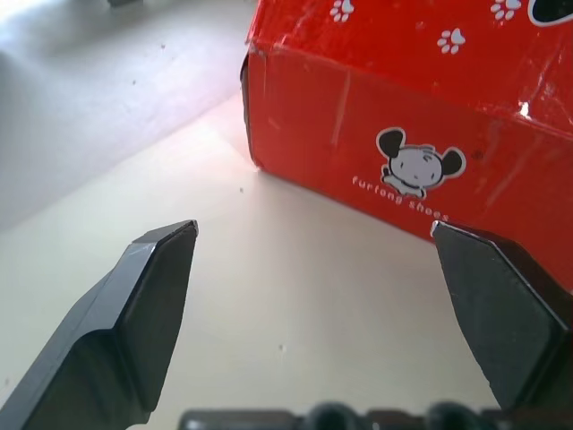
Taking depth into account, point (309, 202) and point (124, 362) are 14.8 centimetres apart.
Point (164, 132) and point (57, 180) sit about 6.5 centimetres from each other.
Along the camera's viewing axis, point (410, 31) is 13.4 centimetres out.
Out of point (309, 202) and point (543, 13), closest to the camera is point (543, 13).
